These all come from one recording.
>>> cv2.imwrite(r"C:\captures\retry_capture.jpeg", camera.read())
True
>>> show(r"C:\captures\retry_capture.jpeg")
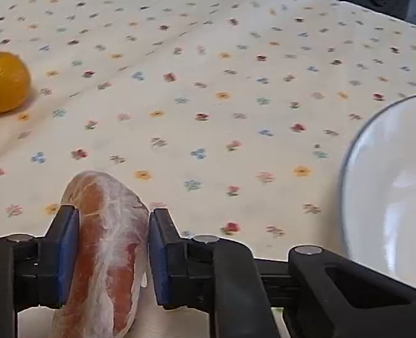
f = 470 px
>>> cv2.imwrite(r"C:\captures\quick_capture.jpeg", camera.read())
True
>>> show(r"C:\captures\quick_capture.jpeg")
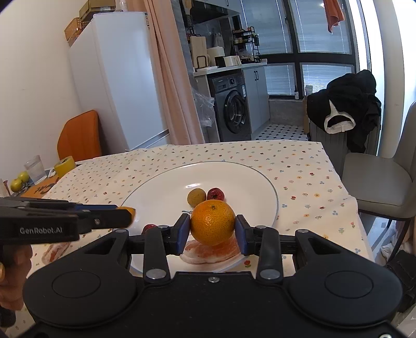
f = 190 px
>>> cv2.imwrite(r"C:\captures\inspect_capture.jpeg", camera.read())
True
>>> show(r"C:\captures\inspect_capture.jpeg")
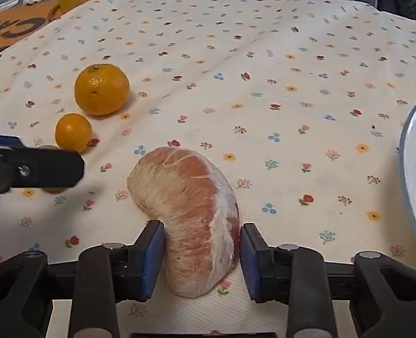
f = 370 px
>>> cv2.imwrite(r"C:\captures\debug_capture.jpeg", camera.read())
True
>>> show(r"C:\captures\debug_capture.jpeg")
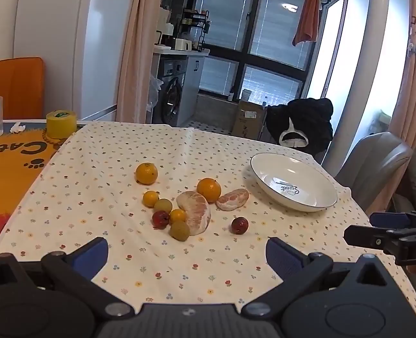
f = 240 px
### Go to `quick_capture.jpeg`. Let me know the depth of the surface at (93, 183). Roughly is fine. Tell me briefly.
Close to 42 cm.

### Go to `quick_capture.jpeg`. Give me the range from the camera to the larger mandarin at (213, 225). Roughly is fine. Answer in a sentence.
It's roughly 13 cm from the lens.

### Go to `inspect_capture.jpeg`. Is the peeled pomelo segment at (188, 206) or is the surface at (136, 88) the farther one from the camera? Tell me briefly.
The surface at (136, 88).

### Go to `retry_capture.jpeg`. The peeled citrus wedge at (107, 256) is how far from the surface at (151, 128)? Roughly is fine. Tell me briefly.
Somewhere around 14 cm.

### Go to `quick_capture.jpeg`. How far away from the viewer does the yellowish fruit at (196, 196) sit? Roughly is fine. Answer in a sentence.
The camera is 27 cm from the yellowish fruit at (196, 196).

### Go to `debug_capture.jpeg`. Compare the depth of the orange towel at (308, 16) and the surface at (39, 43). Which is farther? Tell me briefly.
Looks like the orange towel at (308, 16).

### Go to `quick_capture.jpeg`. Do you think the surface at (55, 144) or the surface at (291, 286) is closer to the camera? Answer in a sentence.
The surface at (291, 286) sits closer.

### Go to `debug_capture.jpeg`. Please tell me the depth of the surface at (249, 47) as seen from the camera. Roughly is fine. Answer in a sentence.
The depth is 265 cm.

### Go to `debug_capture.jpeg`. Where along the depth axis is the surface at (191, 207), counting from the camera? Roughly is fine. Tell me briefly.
Roughly 36 cm from the viewpoint.

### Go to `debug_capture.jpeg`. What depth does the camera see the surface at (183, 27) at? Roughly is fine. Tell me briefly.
263 cm from the camera.

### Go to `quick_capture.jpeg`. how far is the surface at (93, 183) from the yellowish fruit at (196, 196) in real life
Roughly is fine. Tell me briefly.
Best guess: 32 cm.

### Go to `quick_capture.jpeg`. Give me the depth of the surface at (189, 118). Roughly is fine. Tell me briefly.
Maybe 129 cm.

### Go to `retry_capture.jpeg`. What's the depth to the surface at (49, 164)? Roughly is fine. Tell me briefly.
About 23 cm.

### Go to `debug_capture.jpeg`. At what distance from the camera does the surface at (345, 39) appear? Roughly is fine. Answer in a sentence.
The depth is 156 cm.

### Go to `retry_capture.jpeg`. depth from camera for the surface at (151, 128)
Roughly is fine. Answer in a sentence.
I'd say 26 cm.

